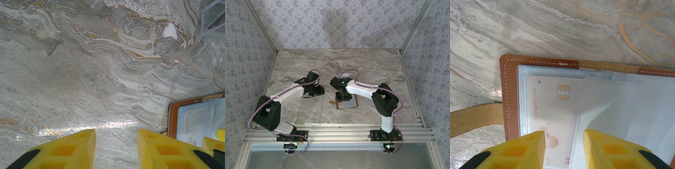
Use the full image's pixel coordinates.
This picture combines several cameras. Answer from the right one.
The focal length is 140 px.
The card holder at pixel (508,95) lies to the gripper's left.
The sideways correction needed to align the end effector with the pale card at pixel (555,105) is 0.7 cm left.
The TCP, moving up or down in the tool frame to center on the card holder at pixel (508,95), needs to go 1.8 cm up.
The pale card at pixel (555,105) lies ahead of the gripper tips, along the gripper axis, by 2.0 cm.
